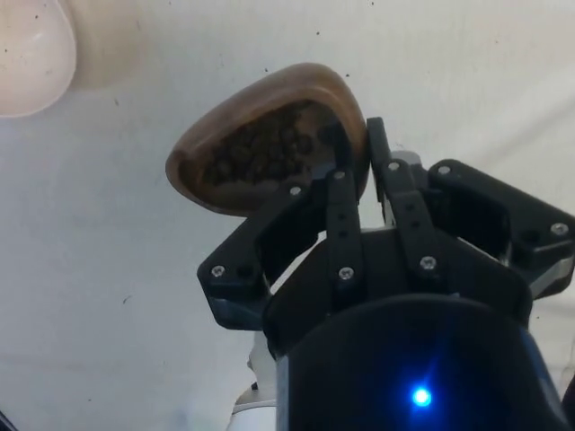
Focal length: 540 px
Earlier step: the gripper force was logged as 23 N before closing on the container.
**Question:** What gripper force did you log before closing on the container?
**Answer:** The gripper force logged before closing on the container was 23 N.

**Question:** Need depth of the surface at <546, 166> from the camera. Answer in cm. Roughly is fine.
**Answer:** The surface at <546, 166> has a depth from the camera of 54cm.

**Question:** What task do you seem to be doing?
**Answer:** I seem to be gripping the edge of a brown container of small dark pieces, perhaps to move it or pour it out.

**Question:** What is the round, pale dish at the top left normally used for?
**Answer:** A dish like that is normally used for holding food or other small items.

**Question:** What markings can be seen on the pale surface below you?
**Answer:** The pale surface is scattered with small dark specks.

